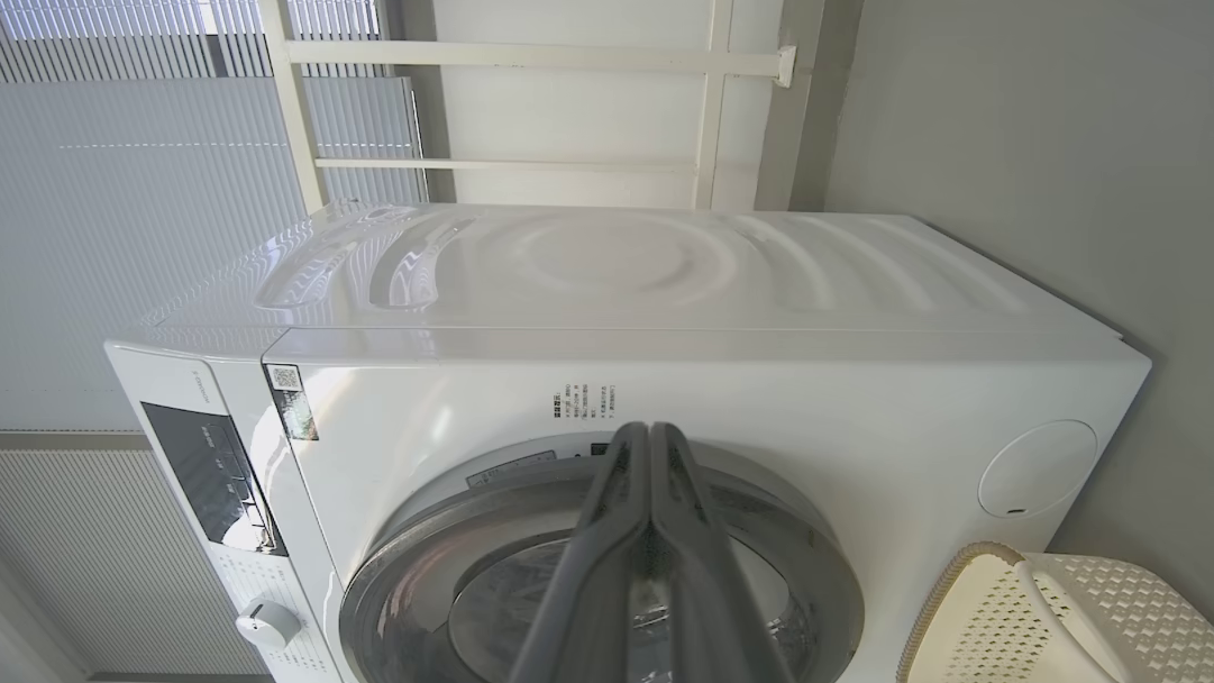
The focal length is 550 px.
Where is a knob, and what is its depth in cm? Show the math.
Location: (266, 622)
Edges: (248, 606), (288, 643)
Apparent span = √((288 − 248)² + (643 − 606)²) = 54 px
Physical span ≈ 4.7 cm
Distance = focal length × physical span ÷ apparent span = 550 × 4.7 ÷ 54 = 47.9 cm
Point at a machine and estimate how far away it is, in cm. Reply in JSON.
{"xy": [386, 384], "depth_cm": 37.9}
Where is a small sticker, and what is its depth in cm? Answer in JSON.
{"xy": [286, 384], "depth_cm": 36.7}
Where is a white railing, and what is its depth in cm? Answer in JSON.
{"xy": [720, 64], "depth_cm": 101.4}
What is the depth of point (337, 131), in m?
1.06
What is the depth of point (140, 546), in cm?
154.7
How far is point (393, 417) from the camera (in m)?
0.39
